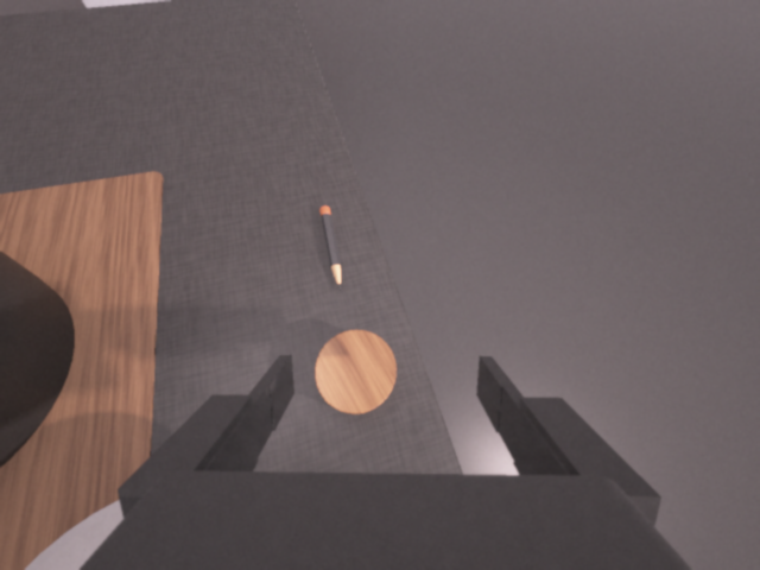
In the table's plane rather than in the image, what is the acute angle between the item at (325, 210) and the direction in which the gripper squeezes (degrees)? 76
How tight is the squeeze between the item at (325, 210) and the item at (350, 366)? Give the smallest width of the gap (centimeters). 4.3
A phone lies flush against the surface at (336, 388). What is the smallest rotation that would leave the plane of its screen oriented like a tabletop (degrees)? 0
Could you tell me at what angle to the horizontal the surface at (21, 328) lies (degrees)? 82
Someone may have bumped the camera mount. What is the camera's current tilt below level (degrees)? 66
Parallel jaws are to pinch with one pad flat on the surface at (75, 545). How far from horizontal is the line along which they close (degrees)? 23
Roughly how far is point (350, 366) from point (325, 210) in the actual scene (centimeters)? 15.4
